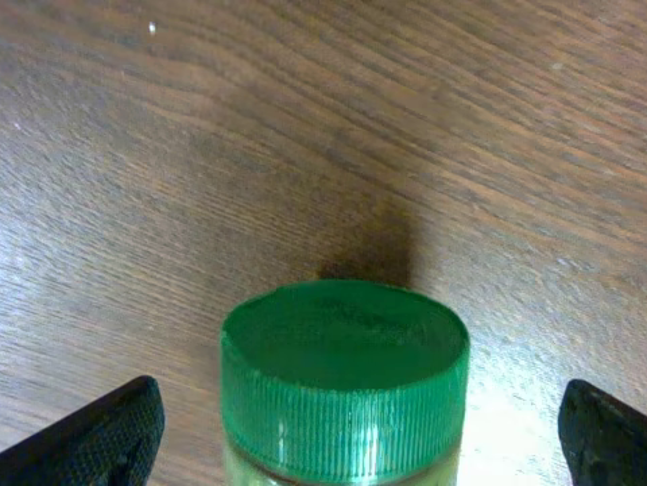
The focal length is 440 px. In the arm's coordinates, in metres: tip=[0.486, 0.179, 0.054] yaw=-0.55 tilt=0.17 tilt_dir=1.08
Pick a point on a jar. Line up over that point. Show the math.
Jar: at (345, 350)
Where the gripper would land: (357, 402)
Offset right in the picture: about -0.003 m
Offset up in the picture: about 0.007 m
Picture right, in the arm's axes = (cos(yaw), sin(yaw)) = (cos(-0.55), sin(-0.55)) = (0.853, -0.523)
Picture up, in the arm's axes = (-sin(yaw), cos(yaw)) = (0.523, 0.853)
Move = offset right * picture right + offset up * picture up = -0.003 * (0.853, -0.523) + 0.007 * (0.523, 0.853) = (0.001, 0.008) m
Goal = tip + move = (0.486, 0.179) + (0.001, 0.008) = (0.487, 0.187) m
Distance to move = sqrt(0.001^2 + 0.008^2) = 0.008 m
Lined up to begin with (within 0.02 m)? 0.008 < 0.02, so yes
